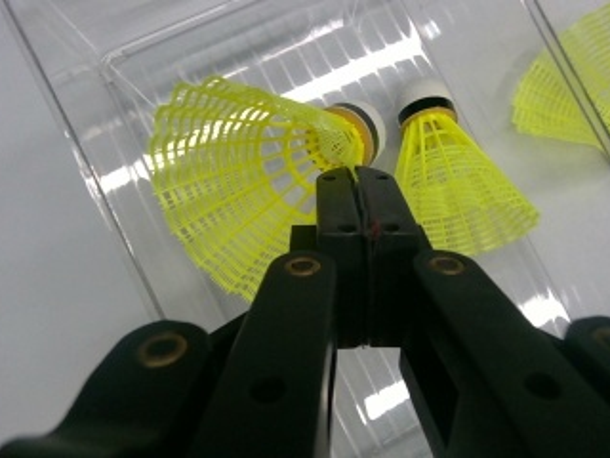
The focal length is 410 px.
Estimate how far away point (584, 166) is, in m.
0.212
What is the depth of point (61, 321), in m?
0.186
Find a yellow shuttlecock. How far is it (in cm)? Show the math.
Location: (488, 218)
Endpoints: (401, 114), (498, 246)
Apparent size = sqrt((498 - 401)^2 + (246 - 114)^2) = 164 px
Actual size ≈ 7.4 cm
Distance from the camera = focal length * actual size / apparent size = 410 * 7.4 / 164 = 18.5 cm
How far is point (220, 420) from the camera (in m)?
0.049
